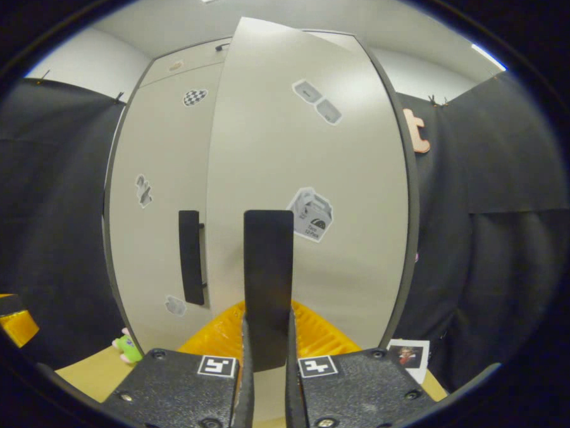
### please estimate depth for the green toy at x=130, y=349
36.9 centimetres

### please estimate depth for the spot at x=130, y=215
27.5 centimetres

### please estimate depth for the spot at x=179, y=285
27.1 centimetres

